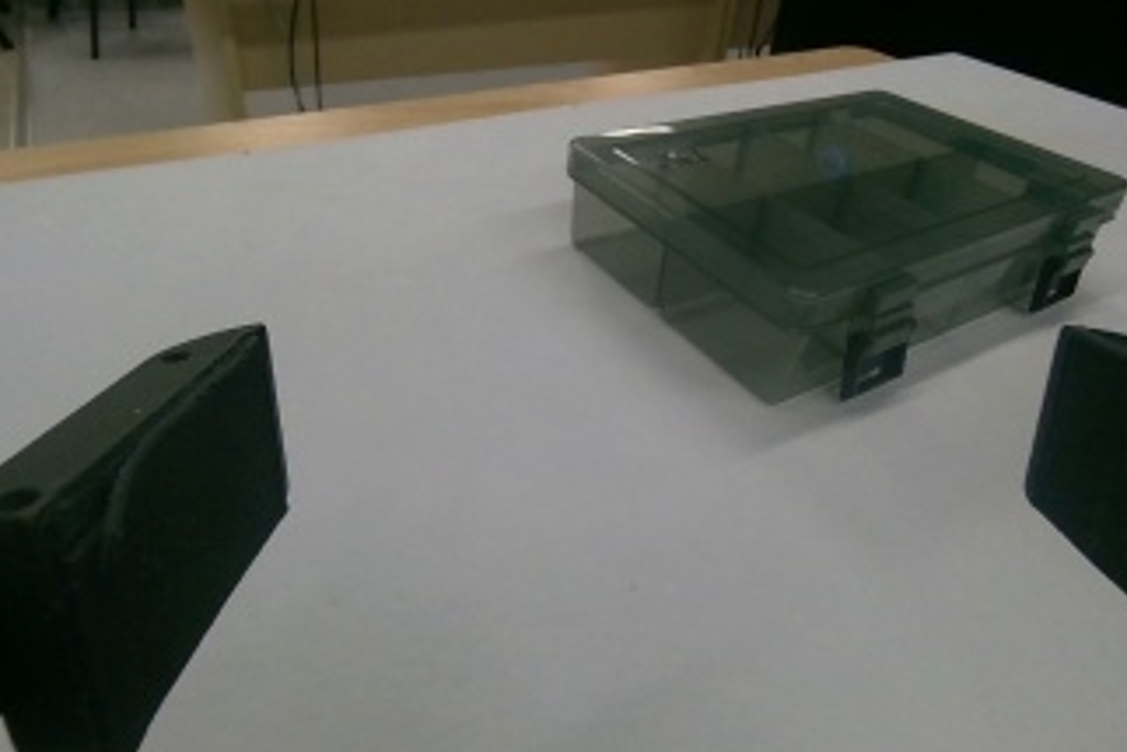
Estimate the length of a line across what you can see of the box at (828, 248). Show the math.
Actual span ≈ 20.7 cm
Endpoints: (622, 281), (1116, 204)
Apparent span = √((1116 − 622)² + (281 − 204)²) = 500 px
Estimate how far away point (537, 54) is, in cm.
171.9
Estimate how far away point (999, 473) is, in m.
0.236
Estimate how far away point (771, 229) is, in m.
0.263
